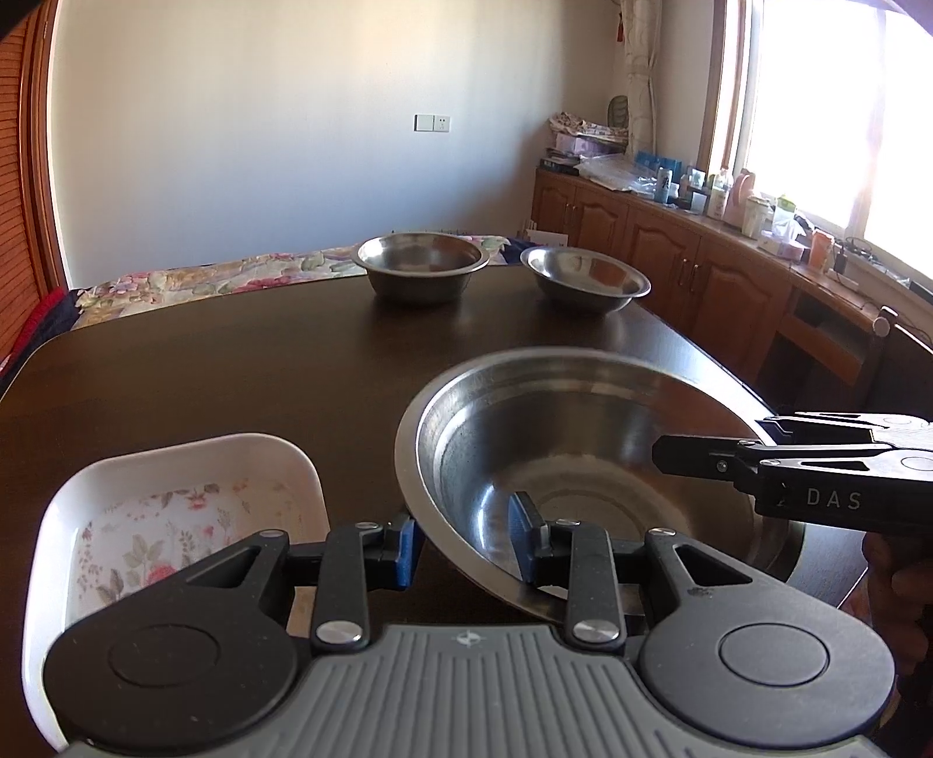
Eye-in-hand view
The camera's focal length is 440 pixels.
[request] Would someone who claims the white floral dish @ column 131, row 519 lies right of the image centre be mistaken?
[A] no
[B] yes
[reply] B
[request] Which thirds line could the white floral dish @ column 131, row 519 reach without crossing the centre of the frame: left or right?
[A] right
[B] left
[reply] B
